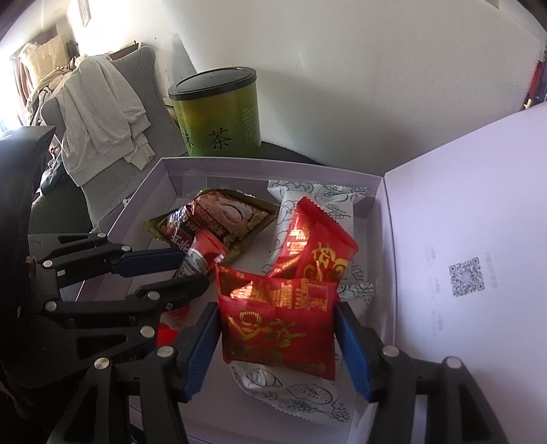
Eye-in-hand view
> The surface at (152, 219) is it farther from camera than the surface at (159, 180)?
Nope
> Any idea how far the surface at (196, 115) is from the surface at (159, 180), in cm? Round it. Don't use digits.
Eight centimetres
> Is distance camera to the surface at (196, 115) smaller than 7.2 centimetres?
Nope
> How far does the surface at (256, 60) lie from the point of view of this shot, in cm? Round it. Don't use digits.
Nineteen centimetres
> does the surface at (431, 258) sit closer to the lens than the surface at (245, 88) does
Yep
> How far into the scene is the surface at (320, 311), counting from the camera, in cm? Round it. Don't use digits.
Ten centimetres
